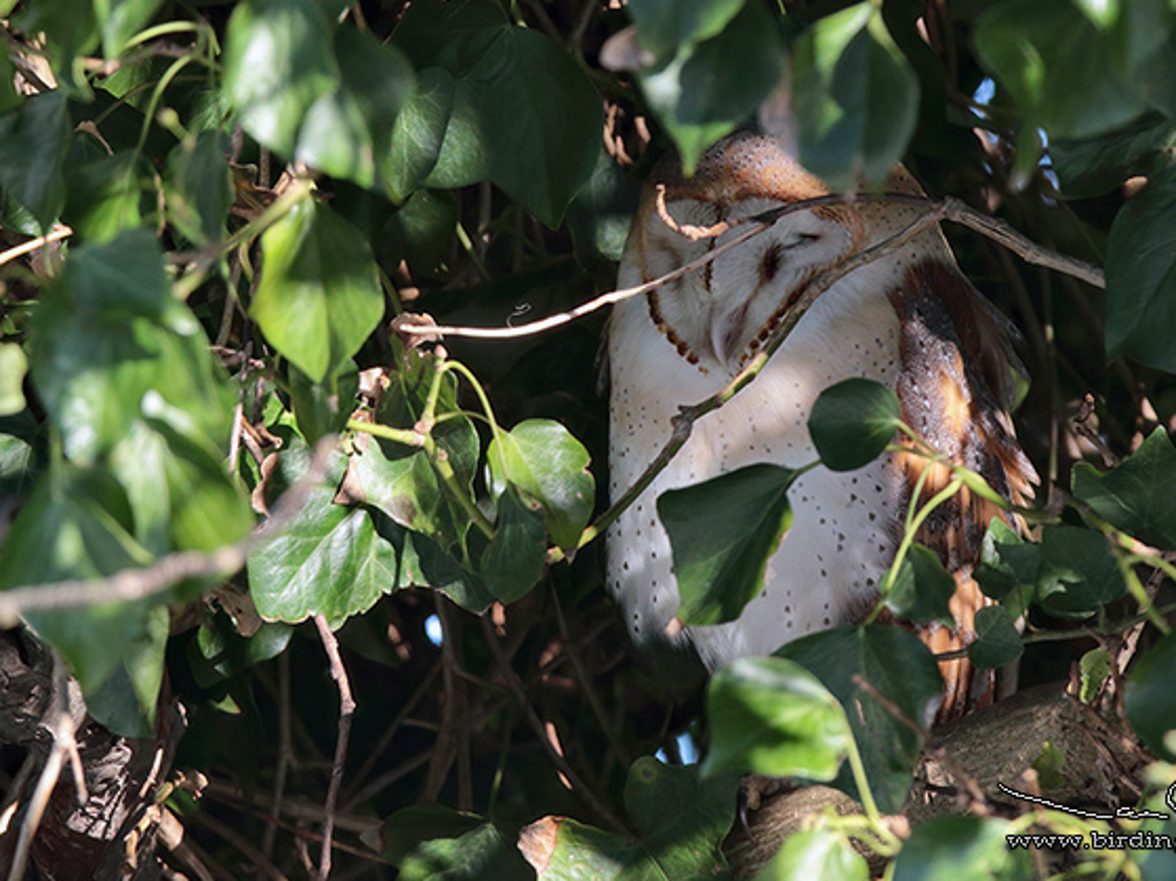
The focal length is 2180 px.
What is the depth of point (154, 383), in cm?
77.0
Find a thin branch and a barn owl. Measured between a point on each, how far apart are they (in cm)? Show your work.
Thin branch: at (768, 221), depth ≈ 103.3 cm
Barn owl: at (773, 413), depth ≈ 126.3 cm
Difference across the image ≈ 8.9 cm
Depth difference = 126.3 - 103.3 = 23.0 cm
Distance = sqrt(difference across the image^2 + depth difference^2) = sqrt(8.9^2 + 23.0^2) = 24.7 cm
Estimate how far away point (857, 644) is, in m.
0.879
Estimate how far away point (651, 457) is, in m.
1.300
